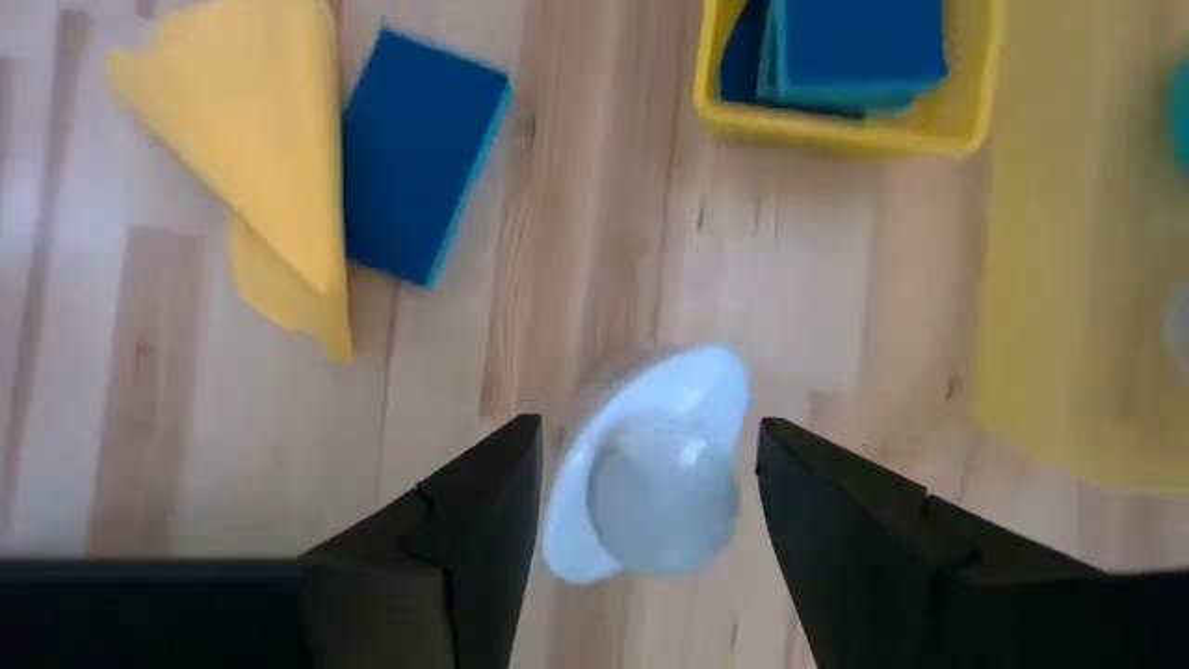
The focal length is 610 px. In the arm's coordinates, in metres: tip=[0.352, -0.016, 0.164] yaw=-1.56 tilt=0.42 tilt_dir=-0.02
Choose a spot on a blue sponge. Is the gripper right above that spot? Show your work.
Blue sponge: at (428, 104)
Spot straight below the gripper: (643, 432)
Offset right in the image: about -0.085 m
Offset up in the image: about 0.135 m
Image right, in the arm's axes = (cos(yaw), sin(yaw)) = (cos(-1.56), sin(-1.56)) = (0.011, -1.000)
Image up, in the arm's axes = (-sin(yaw), cos(yaw)) = (1.000, 0.011)
Move = offset right * image right + offset up * image up = -0.085 * (0.011, -1.000) + 0.135 * (1.000, 0.011) = (0.134, 0.086) m
Goal = tip + move = (0.352, -0.016) + (0.134, 0.086) = (0.486, 0.070) m
Length of the move = sqrt(0.134^2 + 0.086^2) = 0.159 m
Lined up (within 0.02 m)? 0.159 >= 0.02, so no
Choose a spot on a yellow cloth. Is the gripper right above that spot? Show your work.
Yellow cloth: at (229, 86)
Spot straight below the gripper: (643, 432)
Offset right in the image: about -0.172 m
Offset up in the image: about 0.140 m
Image right, in the arm's axes = (cos(yaw), sin(yaw)) = (cos(-1.56), sin(-1.56)) = (0.011, -1.000)
Image up, in the arm's axes = (-sin(yaw), cos(yaw)) = (1.000, 0.011)
Move = offset right * image right + offset up * image up = -0.172 * (0.011, -1.000) + 0.140 * (1.000, 0.011) = (0.138, 0.174) m
Goal = tip + move = (0.352, -0.016) + (0.138, 0.174) = (0.490, 0.158) m
Length of the move = sqrt(0.138^2 + 0.174^2) = 0.222 m
Lined up (within 0.02 m)? 0.222 >= 0.02, so no
